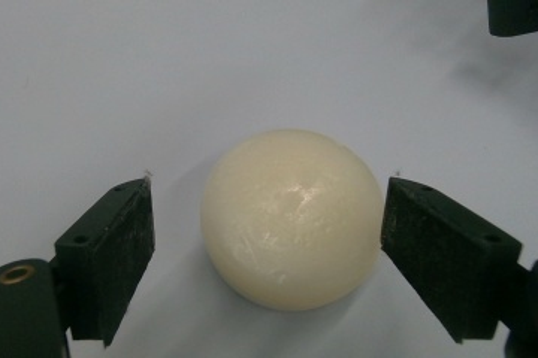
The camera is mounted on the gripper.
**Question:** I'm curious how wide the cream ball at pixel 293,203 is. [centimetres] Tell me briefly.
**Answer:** The cream ball at pixel 293,203: about 6.1cm.

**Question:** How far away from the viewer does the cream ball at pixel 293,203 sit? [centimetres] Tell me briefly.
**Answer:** Depth: 11.0cm.

